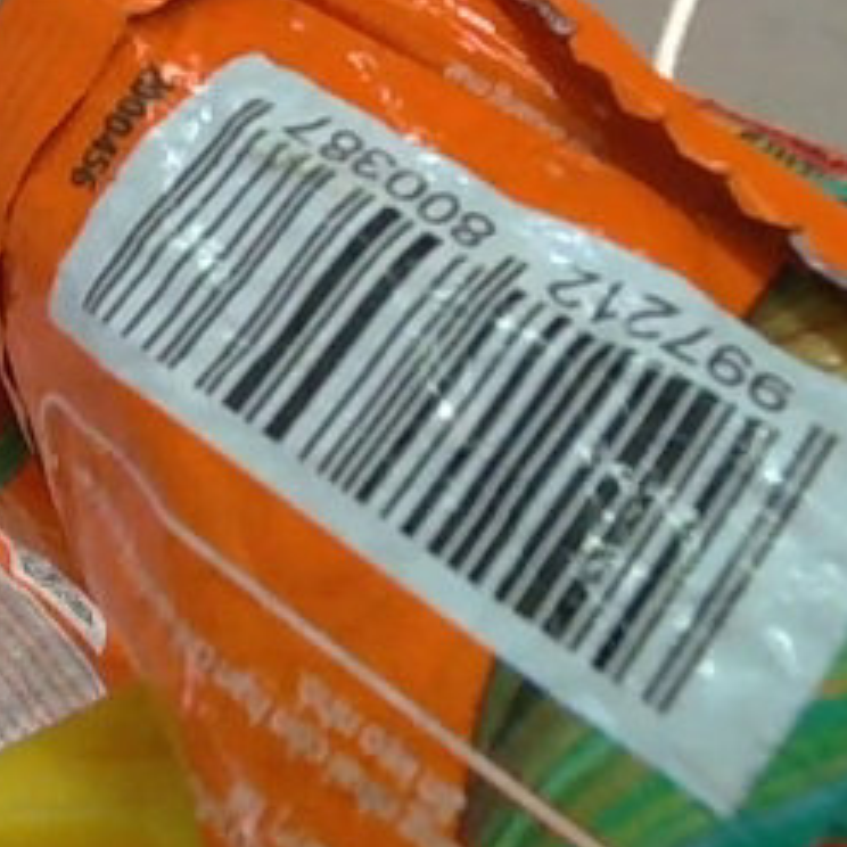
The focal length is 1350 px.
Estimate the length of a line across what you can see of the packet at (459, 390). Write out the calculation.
Real span ~ 4.0 cm
Opposite edges: (199, 801), (658, 77)
Apparent span = sqrt((658 - 199)**2 + (801 - 77)**2) = 857 px
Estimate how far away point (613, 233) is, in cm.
6.1
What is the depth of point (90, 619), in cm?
10.2
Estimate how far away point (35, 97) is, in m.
0.067
